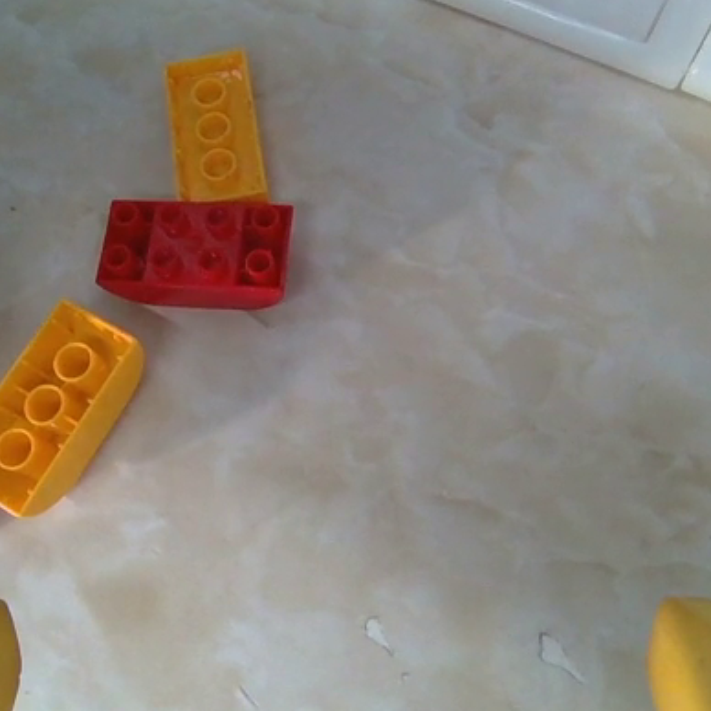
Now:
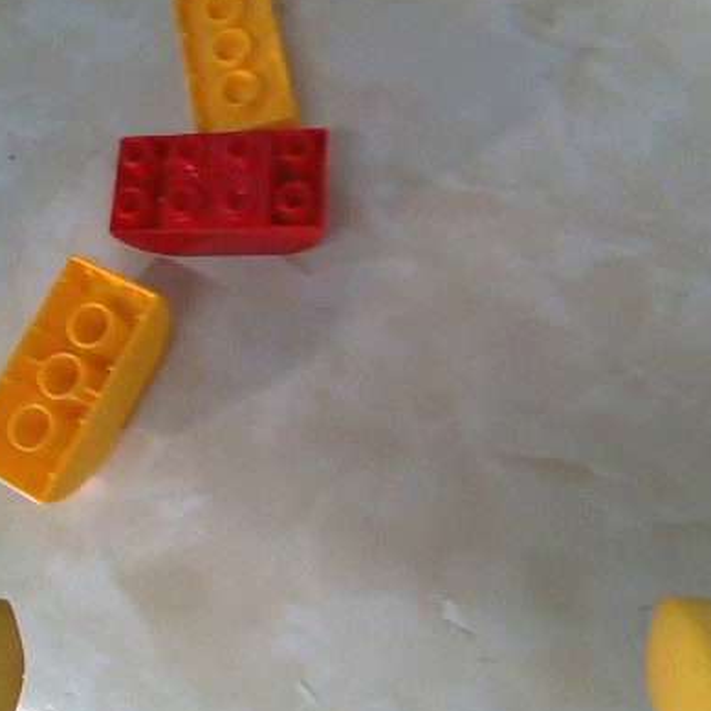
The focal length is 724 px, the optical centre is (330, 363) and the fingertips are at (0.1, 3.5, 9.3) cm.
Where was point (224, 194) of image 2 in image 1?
[200, 255]
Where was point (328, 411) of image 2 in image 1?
[278, 449]
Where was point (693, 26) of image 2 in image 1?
[607, 139]
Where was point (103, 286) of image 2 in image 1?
[88, 328]
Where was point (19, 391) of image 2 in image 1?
[6, 416]
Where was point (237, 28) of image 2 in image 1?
[221, 112]
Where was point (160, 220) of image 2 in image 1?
[142, 274]
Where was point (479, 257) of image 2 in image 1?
[417, 323]
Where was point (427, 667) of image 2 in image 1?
[351, 679]
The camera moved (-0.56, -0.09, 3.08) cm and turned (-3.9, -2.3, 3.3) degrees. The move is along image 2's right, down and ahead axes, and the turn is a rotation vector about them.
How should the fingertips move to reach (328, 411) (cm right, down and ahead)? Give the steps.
Same point in image 1: (278, 449)
Lens distortion: small
With the camera's turn undone = (278, 449) rotated by (3.9, 2.3, -3.3) degrees = (311, 401)
Shift in x = 311 - 328 = -17 px
Pixels from centre = 311 - 330 = -19 px
Depth = (focal length · move right - pixels from centre · move ahead) / shift = (724 · (-0.56) - (-19) · 3.08) / (-17) = (-405.44 - (-58.52)) / (-17) = -346.92 / (-17) = 20.4 cm
Right of the camera = (x - centre x) · depth / focal length = (328 - 330) · 20.4 / 724 = -0.1 cm
Down from the camera = (y - centre y) · depth / focal length = (411 - 363) · 20.4 / 724 = 1.4 cm
From the fingertips = (right, down, depth) - fingertips = (-0.1, 1.4, 20.4) - (0.1, 3.5, 9.3) = (-0.2, -2.1, 11.1) cm
Is that point where the fingertips would close? no
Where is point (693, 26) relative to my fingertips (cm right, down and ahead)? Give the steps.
Same point in image 1: (607, 139)
Lens distortion: small
With the camera's turn undone = (607, 139) rotated by (3.9, 2.3, -3.3) degrees = (633, 62)
Shift in x = 633 - 693 = -60 px
Pixels from centre = 633 - 330 = 303 px
Depth = (focal length · move right - pixels from centre · move ahead) / shift = (724 · (-0.56) - 303 · 3.08) / (-60) = (-405.44 - 933.24) / (-60) = -1338.68 / (-60) = 22.3 cm
Right of the camera ≈ 11.4 cm
Down from the camera ≈ -10.5 cm
From the fingertips = (right, down, depth) - fingertips = (11.4, -10.5, 22.3) - (0.1, 3.5, 9.3) = (11.3, -14.0, 13.0) cm
Is that point where the fingertips would close? no
